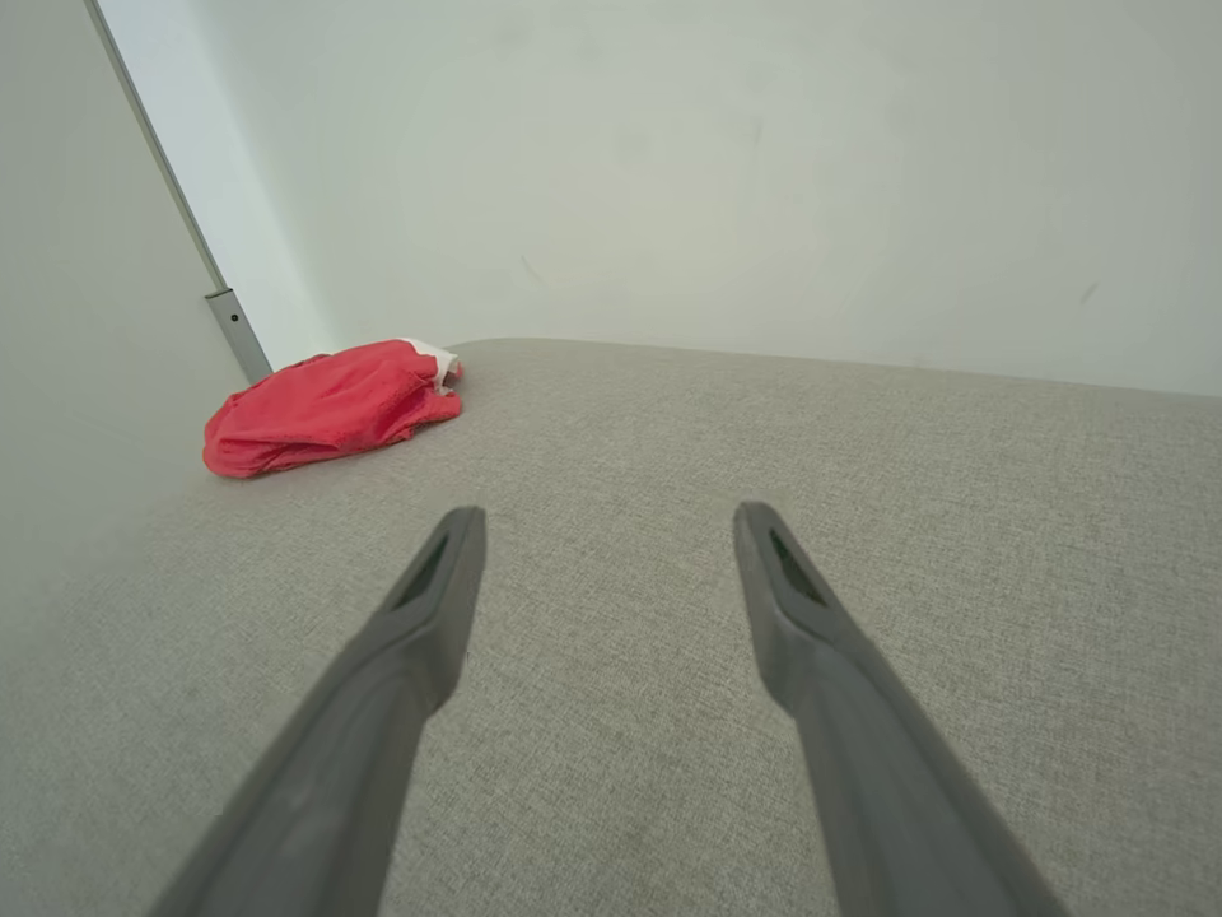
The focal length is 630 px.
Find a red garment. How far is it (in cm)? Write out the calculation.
Position in the image: (344, 403)
Edge pixels: (205, 434), (435, 382)
Size in the image = sqrt((435 - 205)^2 + (434 - 382)^2) = 236 px
True size ≈ 16.1 cm
Depth = focal length * true size / size in the image = 630 * 16.1 / 236 = 43.0 cm
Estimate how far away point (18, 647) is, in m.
0.320
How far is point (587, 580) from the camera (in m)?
0.254
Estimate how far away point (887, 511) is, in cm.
25.6
